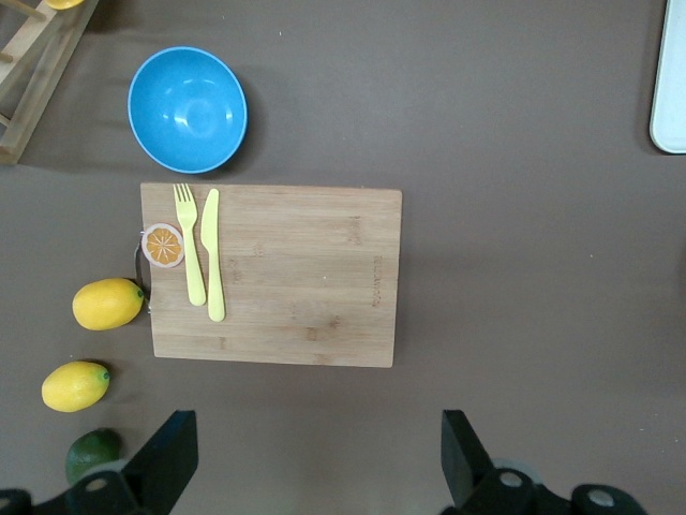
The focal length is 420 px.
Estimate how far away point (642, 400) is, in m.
0.576
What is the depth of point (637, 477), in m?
0.602
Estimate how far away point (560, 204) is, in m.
0.521
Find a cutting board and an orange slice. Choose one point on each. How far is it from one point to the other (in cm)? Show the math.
Cutting board: at (308, 258), depth ≈ 54.1 cm
Orange slice: at (163, 240), depth ≈ 53.8 cm
Difference across the image ≈ 19.0 cm
Depth difference = 54.1 − 53.8 = 0.3 cm
Total distance = √(difference across the image² + depth difference²) = √(19.0² + 0.3²) = 19.0 cm
